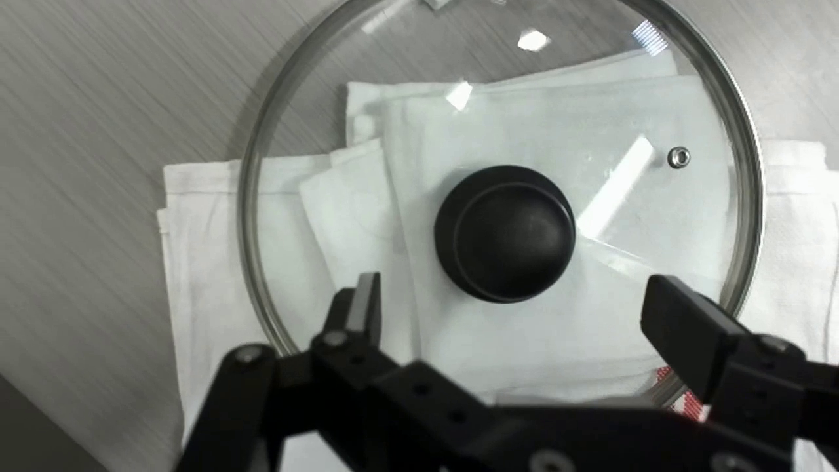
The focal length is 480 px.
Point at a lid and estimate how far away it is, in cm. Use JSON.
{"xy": [578, 90], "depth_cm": 22.6}
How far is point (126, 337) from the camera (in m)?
0.25
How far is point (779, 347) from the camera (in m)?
0.11
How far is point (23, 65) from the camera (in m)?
0.24
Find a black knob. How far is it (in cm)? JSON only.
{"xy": [505, 230], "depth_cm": 20.0}
